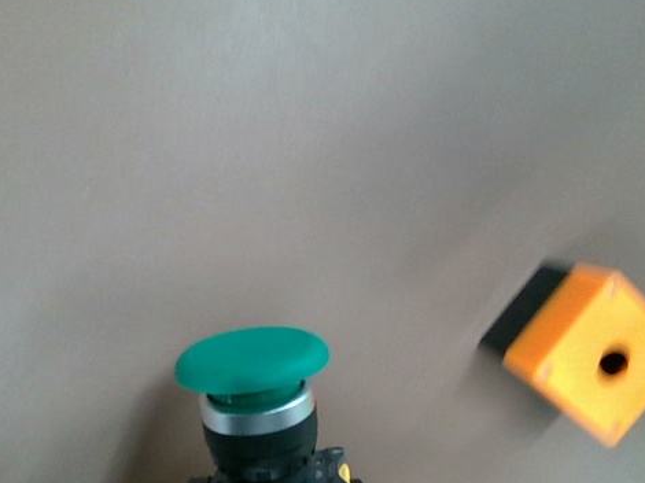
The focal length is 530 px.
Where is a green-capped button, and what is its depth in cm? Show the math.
Location: (255, 365)
Edge pixels: (175, 370), (326, 362)
Apparent size = sqrt((326 - 175)^2 + (370 - 362)^2) = 151 px
Actual size ≈ 3.9 cm
Distance = focal length * actual size / apparent size = 530 * 3.9 / 151 = 13.7 cm
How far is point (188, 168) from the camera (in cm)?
29.0
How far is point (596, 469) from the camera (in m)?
0.394
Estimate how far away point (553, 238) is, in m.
0.341
